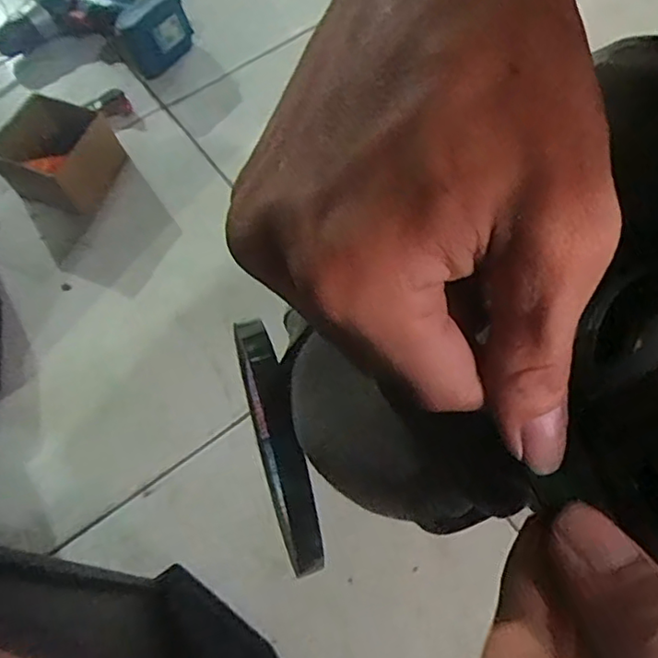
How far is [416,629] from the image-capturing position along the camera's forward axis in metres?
0.488

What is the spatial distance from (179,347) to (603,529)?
0.509 meters

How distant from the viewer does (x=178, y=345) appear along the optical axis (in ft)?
1.974

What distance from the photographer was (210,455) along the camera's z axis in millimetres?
565

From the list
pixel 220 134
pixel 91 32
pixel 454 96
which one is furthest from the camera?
pixel 91 32

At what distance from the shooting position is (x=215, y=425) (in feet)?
1.875

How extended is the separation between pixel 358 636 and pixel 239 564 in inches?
4.39

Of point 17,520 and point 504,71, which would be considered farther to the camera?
point 17,520

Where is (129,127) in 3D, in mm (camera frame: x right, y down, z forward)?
(-237, -242, 739)

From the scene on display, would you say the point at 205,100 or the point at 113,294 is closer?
the point at 113,294

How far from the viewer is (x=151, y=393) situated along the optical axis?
1.917 feet

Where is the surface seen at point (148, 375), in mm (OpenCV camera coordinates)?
(-167, 42, 591)

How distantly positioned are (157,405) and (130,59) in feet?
1.450

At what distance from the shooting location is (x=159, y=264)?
65.0cm

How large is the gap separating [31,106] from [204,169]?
19.0 centimetres

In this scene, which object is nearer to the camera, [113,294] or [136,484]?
[136,484]

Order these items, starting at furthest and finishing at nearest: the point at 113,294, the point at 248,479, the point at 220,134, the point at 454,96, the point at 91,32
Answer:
the point at 91,32 > the point at 220,134 > the point at 113,294 > the point at 248,479 > the point at 454,96

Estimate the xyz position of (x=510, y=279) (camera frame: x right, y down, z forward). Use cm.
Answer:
(3.8, -1.0, 12.4)

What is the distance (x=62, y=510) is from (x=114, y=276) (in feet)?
0.743

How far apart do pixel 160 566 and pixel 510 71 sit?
20.02 inches

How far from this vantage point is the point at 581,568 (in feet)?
0.424

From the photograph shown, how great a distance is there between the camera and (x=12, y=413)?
1.940 feet

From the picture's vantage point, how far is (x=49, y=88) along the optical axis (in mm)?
792
